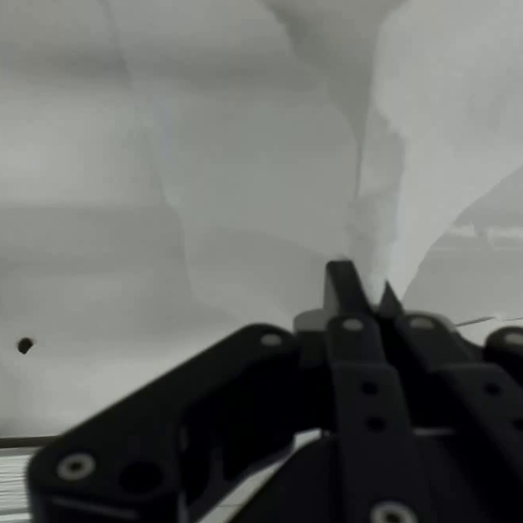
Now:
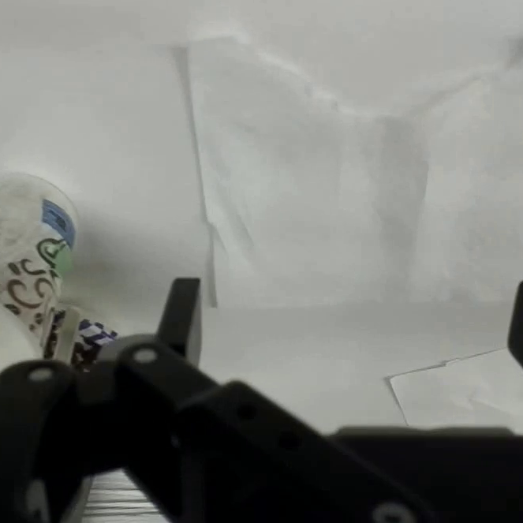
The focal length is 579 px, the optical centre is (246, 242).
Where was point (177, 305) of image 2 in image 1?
on the gripper
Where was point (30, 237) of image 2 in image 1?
out of view
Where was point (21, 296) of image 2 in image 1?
out of view
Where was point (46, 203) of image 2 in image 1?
out of view
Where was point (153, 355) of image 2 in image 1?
on the gripper
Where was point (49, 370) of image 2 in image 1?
on the gripper
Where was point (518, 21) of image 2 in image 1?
out of view
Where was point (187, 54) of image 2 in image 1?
out of view
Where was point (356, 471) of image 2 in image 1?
on the gripper
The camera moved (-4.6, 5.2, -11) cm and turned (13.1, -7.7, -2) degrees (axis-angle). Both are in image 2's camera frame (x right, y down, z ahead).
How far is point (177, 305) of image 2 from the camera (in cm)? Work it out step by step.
In image 1: it moves with the camera, so can't triangulate
Depth by eye ~ 13.9 cm
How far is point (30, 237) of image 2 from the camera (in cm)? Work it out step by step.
In image 1: out of view, so can't triangulate
Depth by eye ~ 29.2 cm
